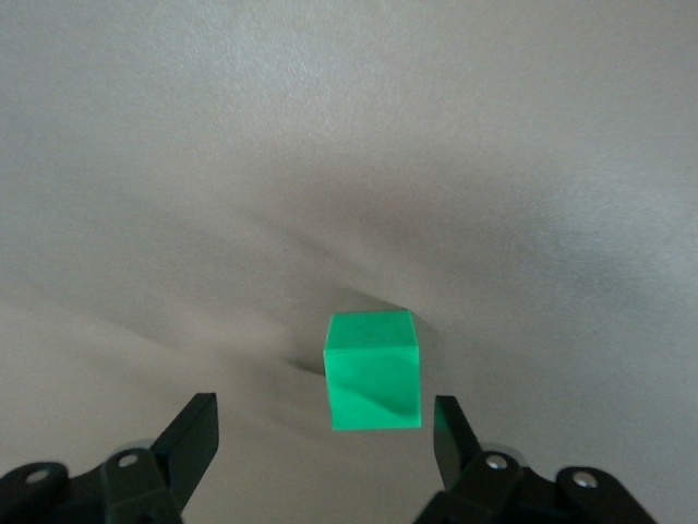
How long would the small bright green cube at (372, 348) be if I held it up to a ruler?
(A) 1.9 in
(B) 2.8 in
A
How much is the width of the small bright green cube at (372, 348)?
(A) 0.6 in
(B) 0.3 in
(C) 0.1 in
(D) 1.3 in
D
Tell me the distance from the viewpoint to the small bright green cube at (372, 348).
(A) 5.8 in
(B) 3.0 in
A
